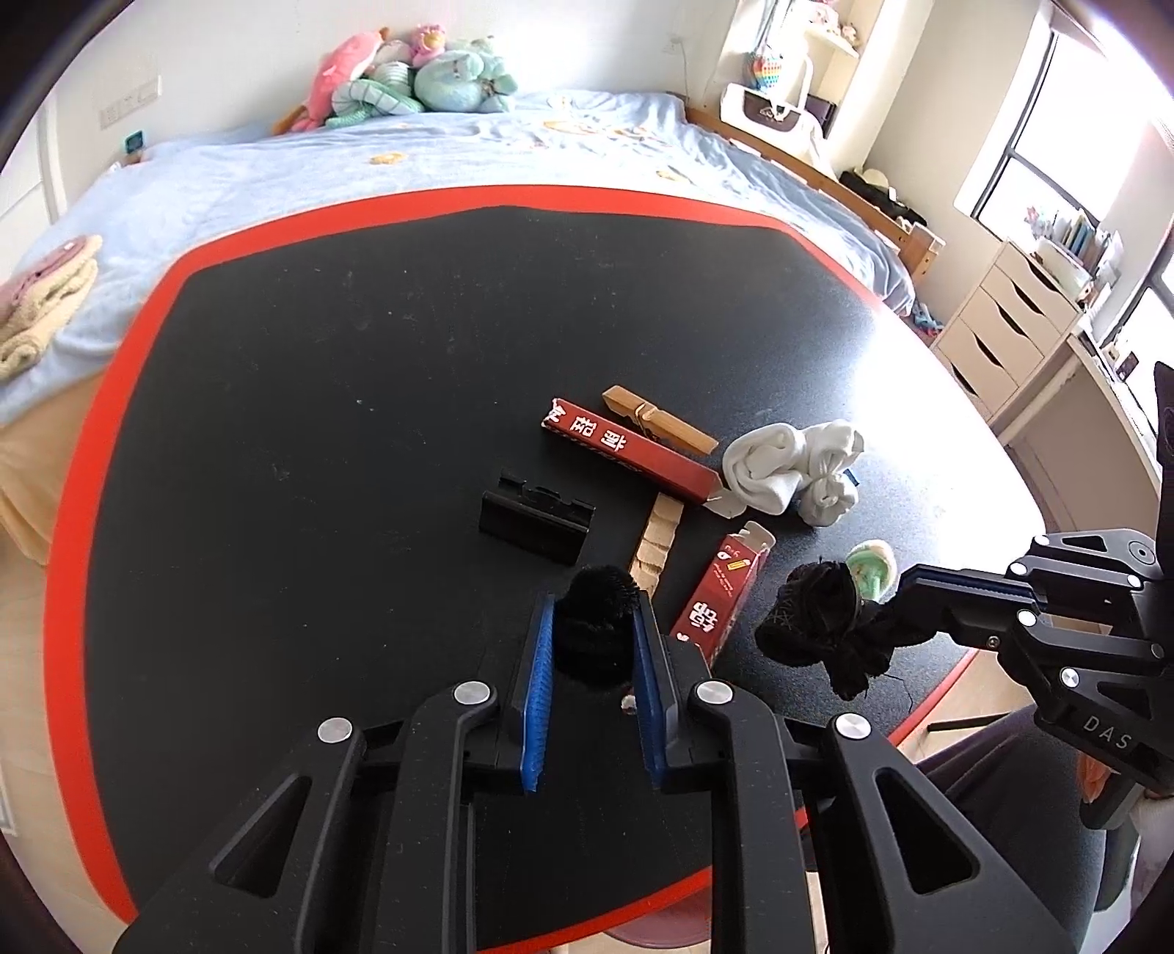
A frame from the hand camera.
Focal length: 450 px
the black fuzzy ball @ (x=597, y=614) distance from lens - 0.113 m
the black plastic clip @ (x=535, y=516) measured width - 0.026 m
front-most of the wooden clip @ (x=659, y=421), the bed @ (x=365, y=169) - the wooden clip
true distance the bed @ (x=365, y=169) to the black table @ (x=330, y=383) - 0.620 m
the black plastic clip @ (x=535, y=516) longest visible dimension - 0.040 m
